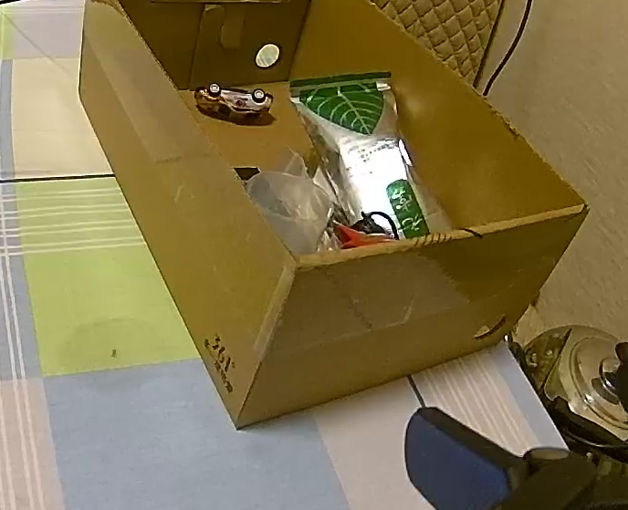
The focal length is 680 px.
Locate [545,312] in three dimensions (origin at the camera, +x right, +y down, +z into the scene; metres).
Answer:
(0.373, 0.090, 1.047)

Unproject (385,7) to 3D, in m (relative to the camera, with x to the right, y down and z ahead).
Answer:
(0.114, -0.357, 0.950)

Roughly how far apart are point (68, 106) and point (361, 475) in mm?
375

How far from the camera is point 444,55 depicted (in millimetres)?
1036

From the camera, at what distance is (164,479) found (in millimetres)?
330

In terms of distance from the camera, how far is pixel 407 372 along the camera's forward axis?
1.375 feet

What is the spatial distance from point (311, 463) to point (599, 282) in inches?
28.68

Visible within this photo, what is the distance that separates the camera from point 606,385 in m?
0.699

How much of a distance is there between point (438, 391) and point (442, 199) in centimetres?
14.6

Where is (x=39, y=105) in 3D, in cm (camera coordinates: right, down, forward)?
(-22.3, -12.5, 52.0)

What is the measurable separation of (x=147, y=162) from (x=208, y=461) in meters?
0.184

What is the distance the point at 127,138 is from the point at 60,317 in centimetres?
13.0

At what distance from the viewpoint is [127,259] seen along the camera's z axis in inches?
17.01

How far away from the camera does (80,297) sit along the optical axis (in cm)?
39.7

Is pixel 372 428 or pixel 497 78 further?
pixel 497 78

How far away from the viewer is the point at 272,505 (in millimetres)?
339

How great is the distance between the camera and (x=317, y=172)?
1.580 ft

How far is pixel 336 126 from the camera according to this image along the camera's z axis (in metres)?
0.476

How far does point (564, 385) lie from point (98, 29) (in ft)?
1.913

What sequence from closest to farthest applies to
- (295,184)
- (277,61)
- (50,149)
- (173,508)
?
1. (173,508)
2. (295,184)
3. (50,149)
4. (277,61)

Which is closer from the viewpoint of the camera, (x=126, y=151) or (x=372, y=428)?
(x=372, y=428)

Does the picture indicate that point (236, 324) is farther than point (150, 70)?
No

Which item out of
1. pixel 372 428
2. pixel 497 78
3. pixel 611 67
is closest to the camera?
pixel 372 428
